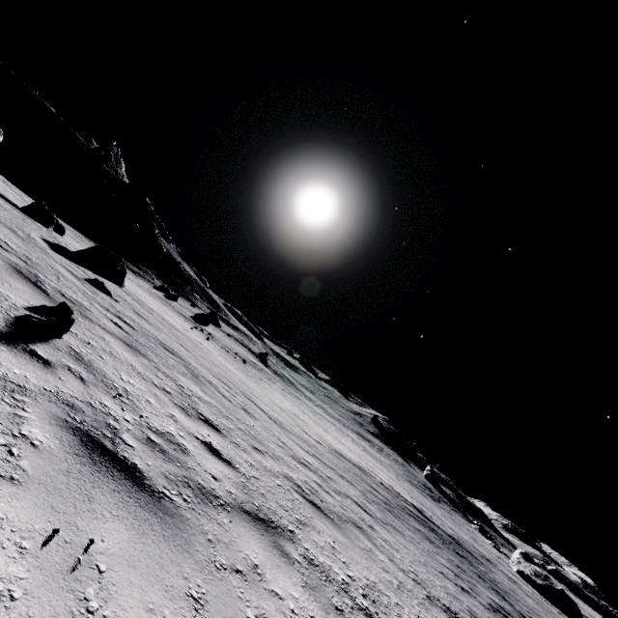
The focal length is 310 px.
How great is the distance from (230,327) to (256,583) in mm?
56019

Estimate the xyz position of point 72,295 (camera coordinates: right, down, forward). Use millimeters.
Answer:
(-4587, -253, 6004)

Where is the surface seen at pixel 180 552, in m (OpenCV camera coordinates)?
(-0.81, 1.54, 1.95)

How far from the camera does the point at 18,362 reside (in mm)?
2521

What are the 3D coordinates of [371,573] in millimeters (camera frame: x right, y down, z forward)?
(882, 3739, 4375)

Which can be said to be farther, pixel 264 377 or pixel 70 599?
pixel 264 377

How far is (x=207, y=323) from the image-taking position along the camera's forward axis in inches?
1389

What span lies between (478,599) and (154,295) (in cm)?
2775

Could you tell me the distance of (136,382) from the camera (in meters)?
4.21

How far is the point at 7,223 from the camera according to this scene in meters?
7.89

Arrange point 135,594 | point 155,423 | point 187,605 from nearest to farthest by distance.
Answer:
point 135,594
point 187,605
point 155,423

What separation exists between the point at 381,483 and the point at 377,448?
144 ft

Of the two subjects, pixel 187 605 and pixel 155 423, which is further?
pixel 155 423

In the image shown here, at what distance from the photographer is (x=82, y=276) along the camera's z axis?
9070 mm

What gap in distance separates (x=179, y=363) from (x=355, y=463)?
1445cm

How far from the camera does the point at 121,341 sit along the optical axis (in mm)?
5621

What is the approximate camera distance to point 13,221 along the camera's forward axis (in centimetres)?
884

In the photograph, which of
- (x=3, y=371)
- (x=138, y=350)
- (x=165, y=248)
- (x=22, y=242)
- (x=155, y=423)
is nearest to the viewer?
(x=3, y=371)

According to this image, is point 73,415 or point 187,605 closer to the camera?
point 187,605

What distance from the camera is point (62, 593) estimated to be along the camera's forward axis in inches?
49.1

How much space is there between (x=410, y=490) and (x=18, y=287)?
34.0 meters

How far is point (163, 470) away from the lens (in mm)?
2691

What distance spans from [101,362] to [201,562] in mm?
2876
